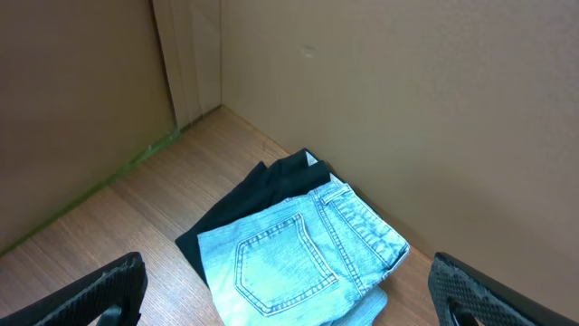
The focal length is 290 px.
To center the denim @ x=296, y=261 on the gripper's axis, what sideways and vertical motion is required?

0.4 inches right, then 9.3 inches down

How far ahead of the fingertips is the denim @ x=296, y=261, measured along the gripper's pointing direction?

about 9.6 inches

